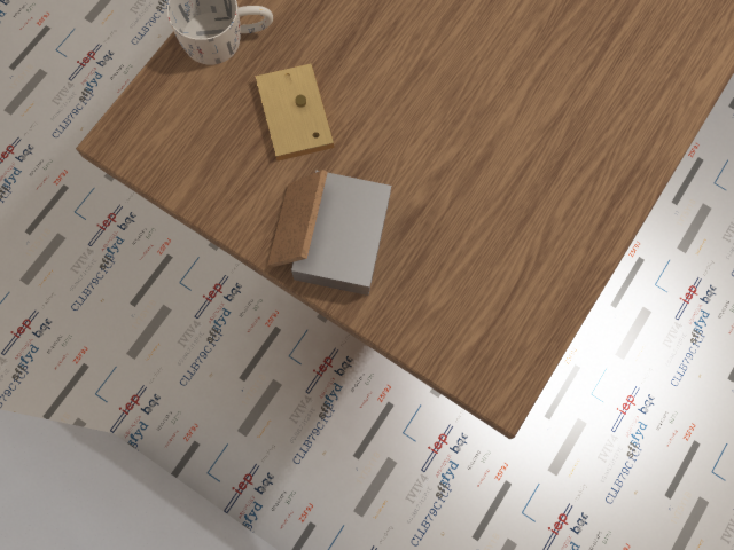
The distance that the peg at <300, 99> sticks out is 0.7 cm.
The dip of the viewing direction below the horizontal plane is 75°.
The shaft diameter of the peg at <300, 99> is 1.3 cm.
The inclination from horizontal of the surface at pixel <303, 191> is 57°.
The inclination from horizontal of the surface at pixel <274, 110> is 0°.
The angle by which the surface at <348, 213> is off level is 0°.
